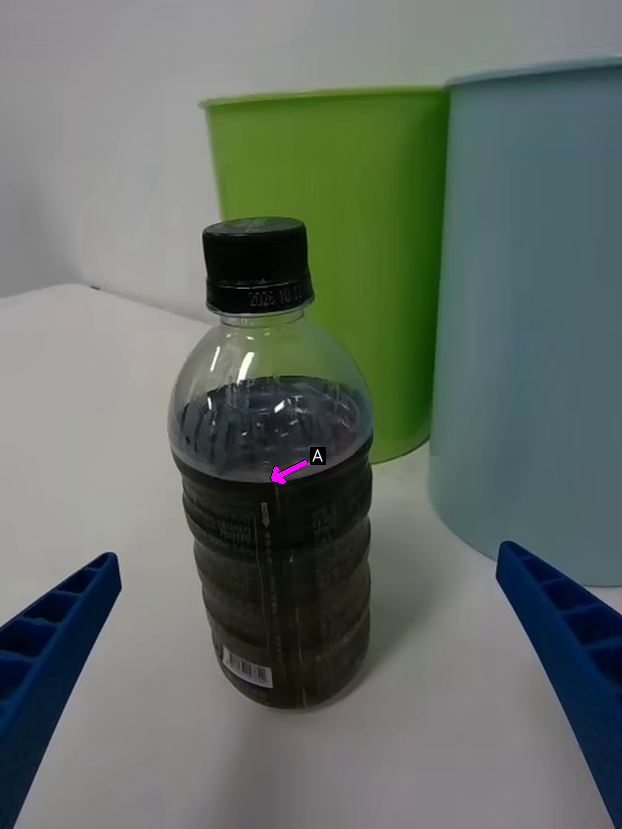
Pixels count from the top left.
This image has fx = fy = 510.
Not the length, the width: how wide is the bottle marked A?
Close to 2.4 inches.
